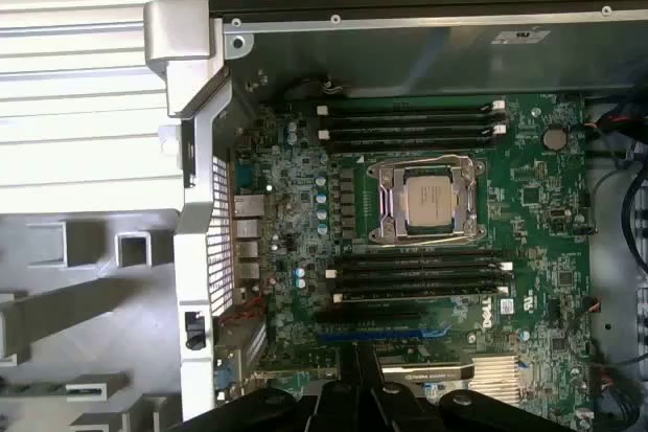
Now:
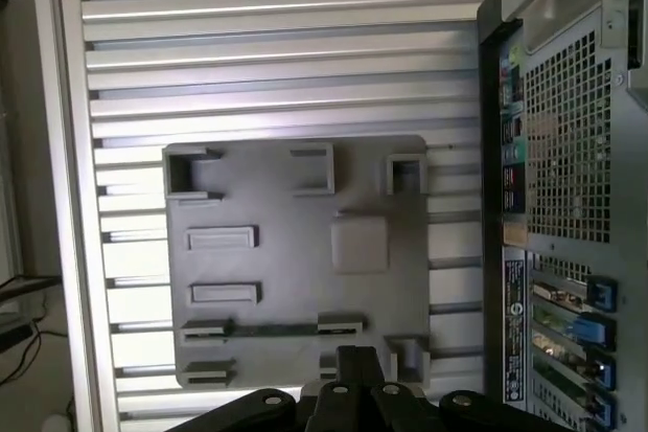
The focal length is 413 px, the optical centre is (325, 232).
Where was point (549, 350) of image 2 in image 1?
hidden
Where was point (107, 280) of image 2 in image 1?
out of view
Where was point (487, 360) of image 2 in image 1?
hidden
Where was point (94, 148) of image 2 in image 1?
out of view
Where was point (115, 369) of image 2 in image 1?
out of view
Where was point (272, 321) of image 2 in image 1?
[35, 380]
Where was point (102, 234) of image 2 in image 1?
out of view
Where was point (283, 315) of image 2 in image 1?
[46, 374]
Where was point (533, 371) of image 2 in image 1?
hidden
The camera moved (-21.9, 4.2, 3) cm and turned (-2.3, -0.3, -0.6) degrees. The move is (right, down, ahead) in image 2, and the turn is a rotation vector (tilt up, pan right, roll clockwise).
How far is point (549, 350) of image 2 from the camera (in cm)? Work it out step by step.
In image 1: hidden, so can't triangulate
Depth by eye ≈ 30.1 cm
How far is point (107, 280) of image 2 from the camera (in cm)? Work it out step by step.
In image 1: out of view, so can't triangulate
Depth by eye ≈ 35.5 cm
